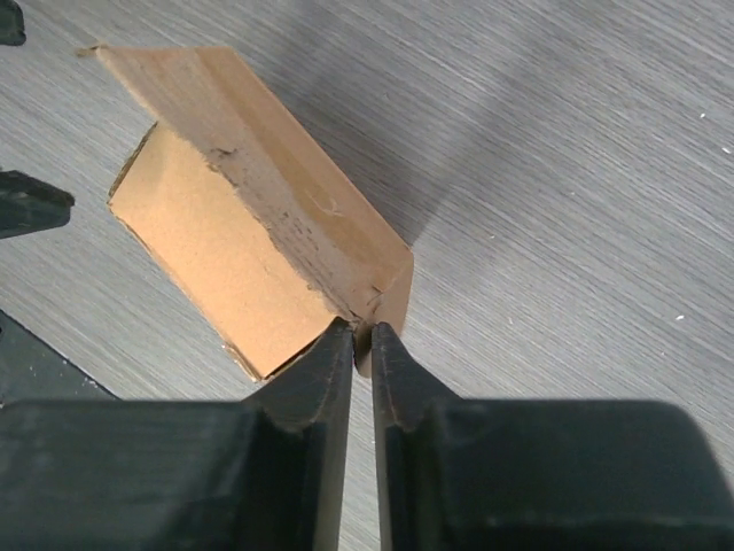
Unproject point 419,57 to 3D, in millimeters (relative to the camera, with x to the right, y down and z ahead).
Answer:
(28, -121, 249)

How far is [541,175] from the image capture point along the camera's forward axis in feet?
0.816

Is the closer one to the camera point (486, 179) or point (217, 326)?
point (217, 326)

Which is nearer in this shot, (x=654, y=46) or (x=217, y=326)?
(x=217, y=326)

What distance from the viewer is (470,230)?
265 mm

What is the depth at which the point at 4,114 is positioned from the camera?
32.0 centimetres

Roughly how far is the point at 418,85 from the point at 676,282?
0.180 m

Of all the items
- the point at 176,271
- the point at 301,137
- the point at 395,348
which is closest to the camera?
the point at 395,348

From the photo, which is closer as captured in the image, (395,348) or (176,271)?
(395,348)

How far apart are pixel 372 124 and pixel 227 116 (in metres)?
0.134

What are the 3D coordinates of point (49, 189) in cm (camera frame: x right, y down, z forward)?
(-9.8, -2.6, 13.7)

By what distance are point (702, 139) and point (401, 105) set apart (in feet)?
0.516

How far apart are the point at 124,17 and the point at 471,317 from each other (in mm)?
290

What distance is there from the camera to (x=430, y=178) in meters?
0.263

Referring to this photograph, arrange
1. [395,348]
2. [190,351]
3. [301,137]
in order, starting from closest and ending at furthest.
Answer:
[395,348] < [301,137] < [190,351]

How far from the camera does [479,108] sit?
24.8cm

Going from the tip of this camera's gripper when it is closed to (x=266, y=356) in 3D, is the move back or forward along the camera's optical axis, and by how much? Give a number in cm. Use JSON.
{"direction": "forward", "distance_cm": 4.6}

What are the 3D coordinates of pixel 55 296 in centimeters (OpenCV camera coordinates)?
(-24.5, 1.7, 34.8)

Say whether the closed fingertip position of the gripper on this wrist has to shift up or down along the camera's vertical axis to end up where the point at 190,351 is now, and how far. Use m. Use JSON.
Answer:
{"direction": "down", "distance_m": 0.039}

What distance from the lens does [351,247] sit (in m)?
0.151

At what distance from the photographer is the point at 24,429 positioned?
33 mm

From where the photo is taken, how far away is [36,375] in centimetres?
37.0

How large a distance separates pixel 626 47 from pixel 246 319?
0.757ft

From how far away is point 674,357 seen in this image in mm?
255

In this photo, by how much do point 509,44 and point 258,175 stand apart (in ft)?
0.570

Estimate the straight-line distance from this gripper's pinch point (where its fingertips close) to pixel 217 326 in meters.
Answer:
0.082

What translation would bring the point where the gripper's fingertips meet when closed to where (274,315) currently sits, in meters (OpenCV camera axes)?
(-0.036, -0.001, 0.037)
